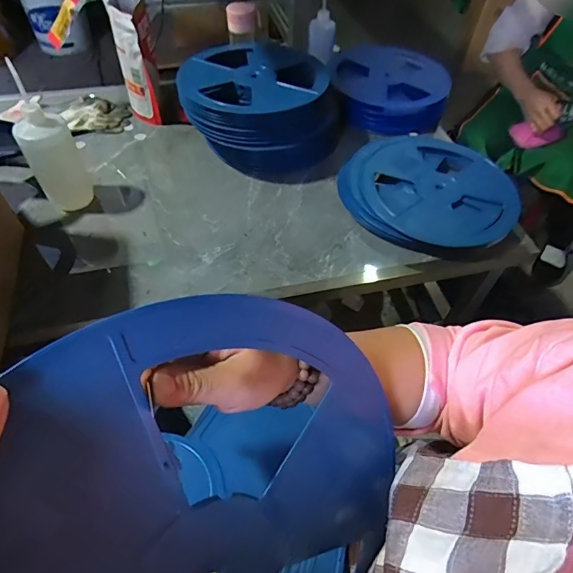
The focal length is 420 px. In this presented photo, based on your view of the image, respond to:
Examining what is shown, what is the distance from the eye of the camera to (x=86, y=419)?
0.633 ft

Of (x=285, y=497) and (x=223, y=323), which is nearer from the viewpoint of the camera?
(x=223, y=323)

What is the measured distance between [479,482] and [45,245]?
1021 mm

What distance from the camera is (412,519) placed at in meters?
0.257

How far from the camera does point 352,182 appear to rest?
89.0 cm

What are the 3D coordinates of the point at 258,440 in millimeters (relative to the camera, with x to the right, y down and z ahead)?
(-25, 140, 382)

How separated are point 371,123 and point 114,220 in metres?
0.664

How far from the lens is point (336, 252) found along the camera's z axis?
82.3cm

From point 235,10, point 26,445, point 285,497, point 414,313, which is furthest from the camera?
point 414,313

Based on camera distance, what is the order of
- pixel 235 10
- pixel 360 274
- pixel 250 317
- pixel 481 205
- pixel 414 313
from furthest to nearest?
pixel 414 313, pixel 235 10, pixel 481 205, pixel 360 274, pixel 250 317

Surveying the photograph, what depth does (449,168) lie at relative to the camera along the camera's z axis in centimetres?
94.6

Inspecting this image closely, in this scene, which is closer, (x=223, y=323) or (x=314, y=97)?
(x=223, y=323)

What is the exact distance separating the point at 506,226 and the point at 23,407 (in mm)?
890

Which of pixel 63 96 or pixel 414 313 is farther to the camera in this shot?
pixel 414 313

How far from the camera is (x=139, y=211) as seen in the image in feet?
2.847

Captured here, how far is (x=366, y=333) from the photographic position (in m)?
0.372

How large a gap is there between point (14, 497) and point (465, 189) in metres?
0.920

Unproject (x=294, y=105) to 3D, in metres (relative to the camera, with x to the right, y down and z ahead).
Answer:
(0.018, -0.399, 0.927)

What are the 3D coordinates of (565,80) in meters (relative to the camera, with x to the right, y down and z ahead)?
(0.822, -0.609, 1.245)

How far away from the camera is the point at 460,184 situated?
0.909 meters

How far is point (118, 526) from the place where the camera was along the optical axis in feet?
0.676

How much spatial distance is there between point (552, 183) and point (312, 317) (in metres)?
1.286

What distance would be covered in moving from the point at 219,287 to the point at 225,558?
21.31 inches
